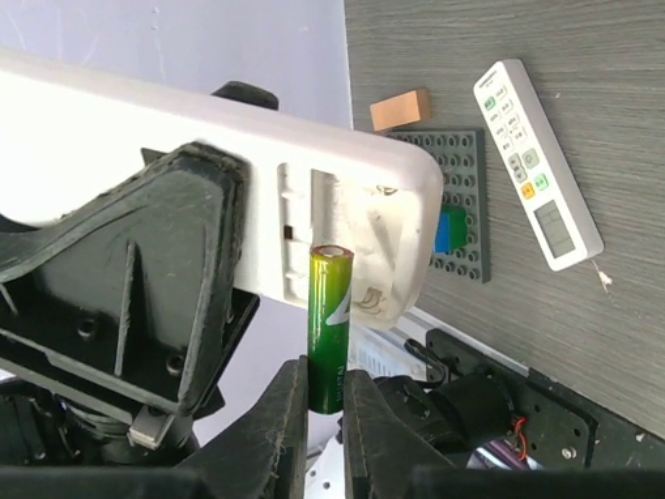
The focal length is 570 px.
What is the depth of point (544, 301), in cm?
43.9
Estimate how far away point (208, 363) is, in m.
0.160
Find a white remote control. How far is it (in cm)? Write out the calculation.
Position in the image: (551, 199)
Endpoints: (492, 67), (580, 262)
Span in pixels = sqrt((580 - 492)**2 + (262 - 67)**2) = 214 px
Physical span ~ 14.9 cm
Depth = focal length * physical span / span in pixels = 570 * 14.9 / 214 = 39.7 cm
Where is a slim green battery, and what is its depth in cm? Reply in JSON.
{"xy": [332, 260], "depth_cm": 12.0}
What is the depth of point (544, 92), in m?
0.382
